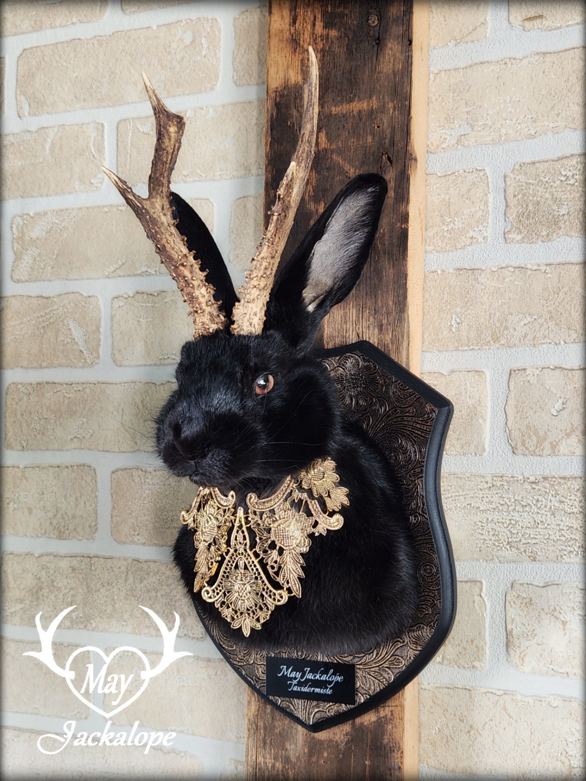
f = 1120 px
The antler located at (280, 219) length (mm)? About 165 millimetres
What is the true 3D distance from the gold filigree necklace located at (272, 544) to the antler located at (280, 219) (mm)? About 188 millimetres
What's the distance from my viewpoint to the antler located at (280, 219) (mm)? About 632 millimetres
Ignore everything else; how wide is the gold filigree necklace (mm)? About 108 millimetres
From the black name plate located at (311, 680), how far is the beige brick located at (118, 67) (mm)? About 466 millimetres
Is the gold filigree necklace or is the beige brick located at (118, 67) the farther one from the camera? The beige brick
